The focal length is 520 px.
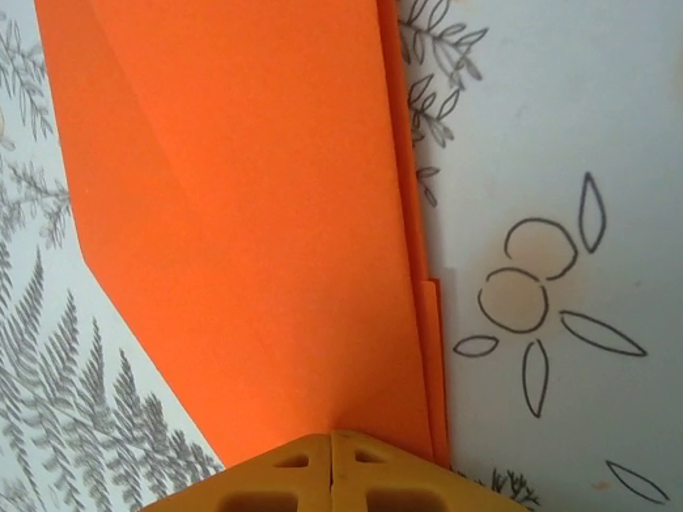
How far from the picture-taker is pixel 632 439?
0.214 ft

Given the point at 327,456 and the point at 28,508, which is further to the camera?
the point at 28,508

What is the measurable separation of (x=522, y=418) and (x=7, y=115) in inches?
5.97

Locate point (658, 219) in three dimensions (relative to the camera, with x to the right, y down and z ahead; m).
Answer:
(0.036, -0.004, 0.060)

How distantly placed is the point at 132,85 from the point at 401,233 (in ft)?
0.22

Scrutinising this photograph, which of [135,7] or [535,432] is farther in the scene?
[135,7]

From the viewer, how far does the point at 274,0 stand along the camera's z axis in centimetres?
8.1

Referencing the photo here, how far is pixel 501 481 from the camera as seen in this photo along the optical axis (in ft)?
0.25

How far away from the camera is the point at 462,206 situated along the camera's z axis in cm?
7.3

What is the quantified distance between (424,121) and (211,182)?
0.04 metres

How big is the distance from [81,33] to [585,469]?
12.7cm

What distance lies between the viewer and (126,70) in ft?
0.35

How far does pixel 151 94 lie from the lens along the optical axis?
0.338 feet

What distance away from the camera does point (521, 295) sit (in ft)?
0.23

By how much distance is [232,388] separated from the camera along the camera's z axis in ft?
0.35

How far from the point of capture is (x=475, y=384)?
0.08m

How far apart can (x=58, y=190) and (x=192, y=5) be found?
0.07m

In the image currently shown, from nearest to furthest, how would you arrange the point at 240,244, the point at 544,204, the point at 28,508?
the point at 544,204, the point at 240,244, the point at 28,508

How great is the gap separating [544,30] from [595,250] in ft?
0.09

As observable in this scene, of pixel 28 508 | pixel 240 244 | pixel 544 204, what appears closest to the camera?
pixel 544 204

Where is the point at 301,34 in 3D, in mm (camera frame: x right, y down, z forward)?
(-6, -34, 80)

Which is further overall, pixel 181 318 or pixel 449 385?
pixel 181 318

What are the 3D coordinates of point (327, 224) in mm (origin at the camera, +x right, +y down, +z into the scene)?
(-2, -5, 84)
